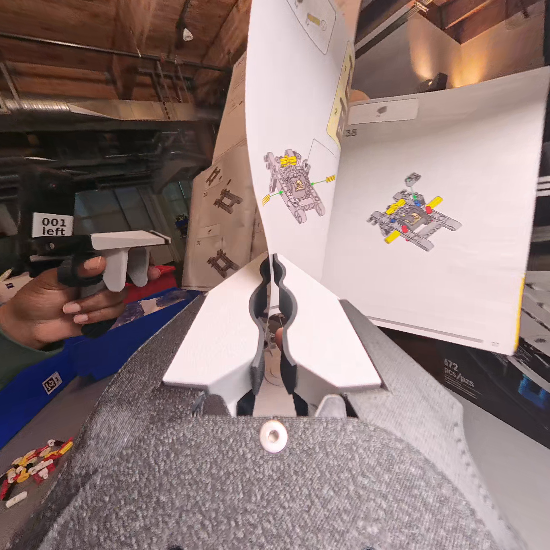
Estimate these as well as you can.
measured depth of the surface at [132, 316] (cm) = 66.7
the black lego box near [476, 387] depth estimate (cm) = 25.5
nearer item, the blue bin near [29, 396] vs the surface at [119, 17] = blue bin near [29, 396]
the surface at [319, 42] distance from lens (cm) = 15.1
depth reading for the surface at [394, 166] (cm) = 19.3
lens-to-surface at [186, 275] distance (cm) = 44.5
